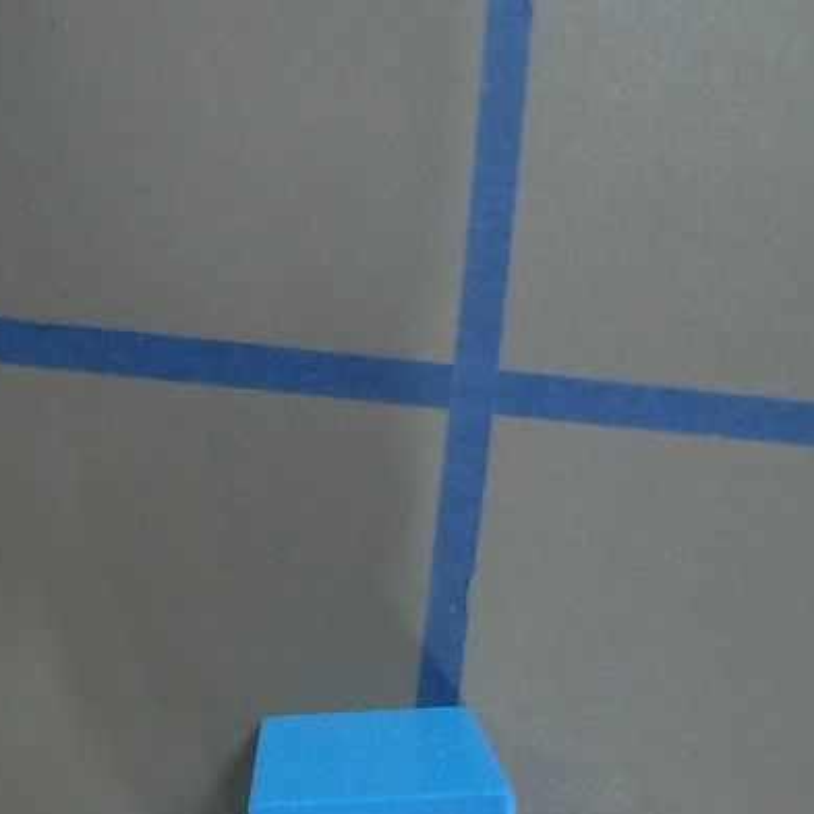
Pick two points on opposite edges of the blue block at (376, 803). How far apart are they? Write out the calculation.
Physical span: about 4.6 cm
Edges: (252, 807), (513, 800)
Span in the image = sqrt((513 - 252)^2 + (807 - 800)^2) = 261 px
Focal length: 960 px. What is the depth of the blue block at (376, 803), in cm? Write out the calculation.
Depth = focal length * physical span / span in the image = 960 * 4.6 / 261 = 16.9 cm
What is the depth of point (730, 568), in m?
0.221
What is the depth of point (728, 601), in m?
0.222
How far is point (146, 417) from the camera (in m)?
0.212
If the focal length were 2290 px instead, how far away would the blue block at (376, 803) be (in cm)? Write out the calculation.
Depth = focal length * physical span / span in the image = 2290 * 4.6 / 261 = 40.4 cm
